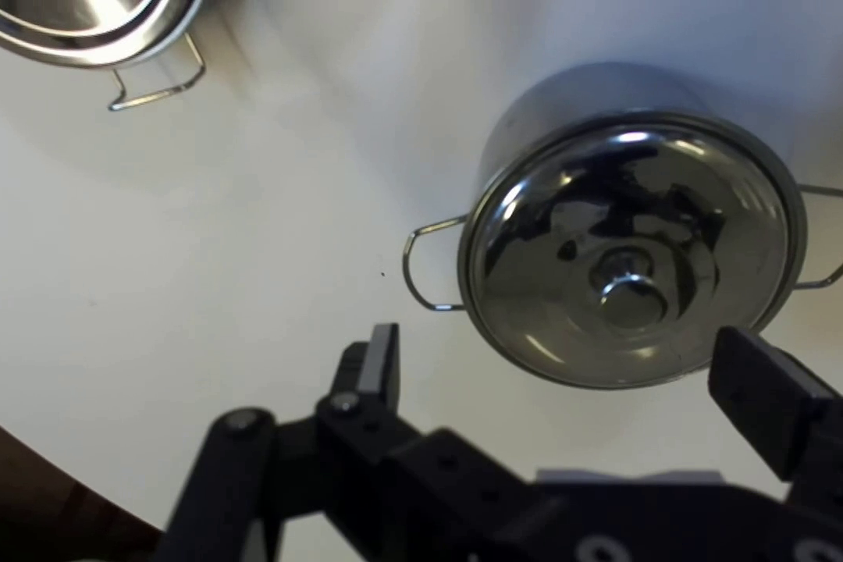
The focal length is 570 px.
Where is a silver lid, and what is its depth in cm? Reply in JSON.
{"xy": [538, 312], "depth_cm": 16.7}
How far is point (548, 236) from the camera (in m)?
0.15
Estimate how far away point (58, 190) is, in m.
0.26
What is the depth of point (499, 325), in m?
0.17
